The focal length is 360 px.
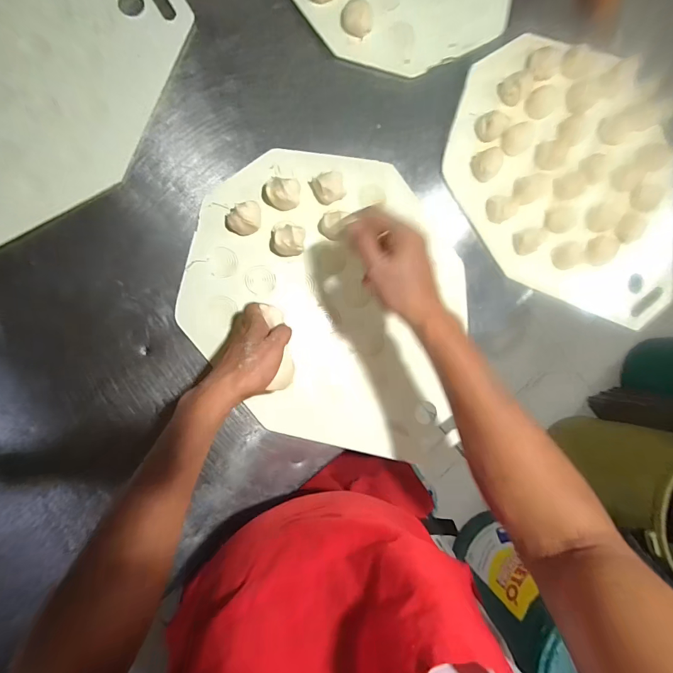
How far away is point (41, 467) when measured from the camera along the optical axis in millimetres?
490

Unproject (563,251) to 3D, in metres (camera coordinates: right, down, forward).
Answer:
(0.376, -0.141, 0.598)

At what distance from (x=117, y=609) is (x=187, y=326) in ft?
1.077

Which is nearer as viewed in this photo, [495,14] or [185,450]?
[185,450]

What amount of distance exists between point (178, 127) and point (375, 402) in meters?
0.487

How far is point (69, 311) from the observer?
49.5cm

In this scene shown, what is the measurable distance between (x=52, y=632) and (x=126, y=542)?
61 mm

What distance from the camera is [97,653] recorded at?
0.243 meters

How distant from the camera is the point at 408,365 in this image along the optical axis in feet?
1.839

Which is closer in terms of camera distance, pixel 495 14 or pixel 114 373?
pixel 114 373

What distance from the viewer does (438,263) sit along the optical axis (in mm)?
591

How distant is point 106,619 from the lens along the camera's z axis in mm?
255

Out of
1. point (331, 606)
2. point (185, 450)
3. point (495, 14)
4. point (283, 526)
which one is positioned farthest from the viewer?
point (495, 14)

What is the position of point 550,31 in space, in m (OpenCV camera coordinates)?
(0.395, -0.563, 0.667)

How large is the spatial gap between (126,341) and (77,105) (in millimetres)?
327

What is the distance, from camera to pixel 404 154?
0.580 m

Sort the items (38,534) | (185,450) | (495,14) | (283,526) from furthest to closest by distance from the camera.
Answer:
(495,14)
(38,534)
(283,526)
(185,450)

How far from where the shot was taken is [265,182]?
53.2 centimetres

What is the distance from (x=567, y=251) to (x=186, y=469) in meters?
0.641

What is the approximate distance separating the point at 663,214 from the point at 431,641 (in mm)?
776

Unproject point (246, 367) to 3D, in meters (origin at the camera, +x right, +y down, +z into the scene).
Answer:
(-0.093, 0.032, 0.371)

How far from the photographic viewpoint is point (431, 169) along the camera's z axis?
0.580 meters

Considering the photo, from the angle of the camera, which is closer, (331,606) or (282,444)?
(331,606)
